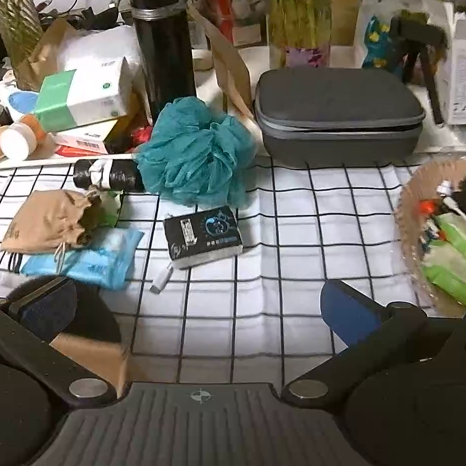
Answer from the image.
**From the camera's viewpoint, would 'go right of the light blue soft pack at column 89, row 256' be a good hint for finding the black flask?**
yes

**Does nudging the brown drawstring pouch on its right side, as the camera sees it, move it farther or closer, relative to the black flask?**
farther

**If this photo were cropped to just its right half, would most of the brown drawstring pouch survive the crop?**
no

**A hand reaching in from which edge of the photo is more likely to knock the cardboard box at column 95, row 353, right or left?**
left

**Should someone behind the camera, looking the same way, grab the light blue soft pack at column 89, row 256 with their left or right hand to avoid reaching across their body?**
left

